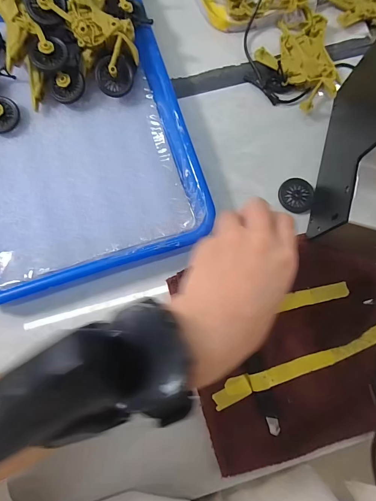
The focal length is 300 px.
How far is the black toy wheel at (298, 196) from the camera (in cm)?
32.1
